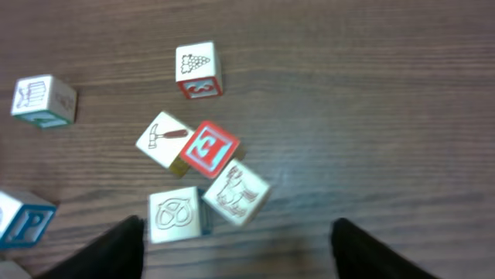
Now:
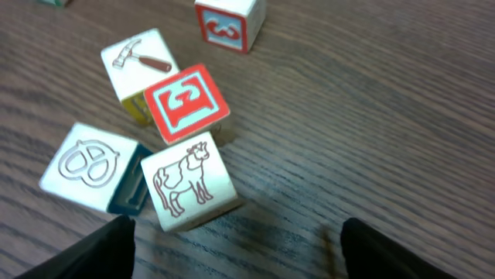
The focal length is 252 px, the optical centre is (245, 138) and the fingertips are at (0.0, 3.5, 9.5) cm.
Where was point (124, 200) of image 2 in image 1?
[204, 225]
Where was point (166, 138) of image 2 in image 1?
[210, 175]
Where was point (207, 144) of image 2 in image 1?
[237, 166]
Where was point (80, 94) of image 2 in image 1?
[125, 178]
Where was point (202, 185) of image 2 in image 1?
[247, 191]
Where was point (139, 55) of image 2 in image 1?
[162, 134]
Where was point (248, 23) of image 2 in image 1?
[216, 77]
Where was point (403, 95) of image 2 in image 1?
[333, 74]
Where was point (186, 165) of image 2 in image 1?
[231, 185]
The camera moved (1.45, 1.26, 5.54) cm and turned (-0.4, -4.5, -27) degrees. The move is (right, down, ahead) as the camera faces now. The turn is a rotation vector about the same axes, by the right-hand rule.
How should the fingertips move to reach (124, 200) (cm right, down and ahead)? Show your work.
In image 1: (204, 225)
Lens distortion: small
Without the rotation = (204, 225) rotated by (0.4, 4.5, 27) degrees = (190, 199)
Disparity in x = 190 - 124 = 66 px
Pixels from centre = 190 - 245 = -55 px
Depth = (focal length * move right - pixels from centre * move ahead) / disparity = (252 * 1.45 - (-55) * 5.54) / 66 = (365.4 - (-304.7)) / 66 = 670.1 / 66 = 10.2 cm
Right of the camera = (x - centre x) * depth / focal length = (124 - 245) * 10.2 / 252 = -4.9 cm
Down from the camera = (y - centre y) * depth / focal length = (200 - 138) * 10.2 / 252 = 2.5 cm
From the fingertips = (right, down, depth) - fingertips = (-4.9, 2.5, 10.2) - (0.0, 3.5, 9.5) = (-4.9, -1.0, 0.7) cm
Between the fingers? maybe
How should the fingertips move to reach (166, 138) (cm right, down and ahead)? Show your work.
In image 1: (210, 175)
Lens distortion: small
Without the rotation = (210, 175) rotated by (0.4, 4.5, 27) degrees = (217, 158)
Disparity in x = 217 - 166 = 51 px
Pixels from centre = 217 - 245 = -28 px
Depth = (focal length * move right - pixels from centre * move ahead) / disparity = (252 * 1.45 - (-28) * 5.54) / 51 = (365.4 - (-155.12)) / 51 = 520.52 / 51 = 10.2 cm
Right of the camera = (x - centre x) * depth / focal length = (166 - 245) * 10.2 / 252 = -3.2 cm
Down from the camera = (y - centre y) * depth / focal length = (138 - 138) * 10.2 / 252 = 0.0 cm
From the fingertips = (right, down, depth) - fingertips = (-3.2, 0.0, 10.2) - (0.0, 3.5, 9.5) = (-3.2, -3.5, 0.7) cm
Between the fingers? no
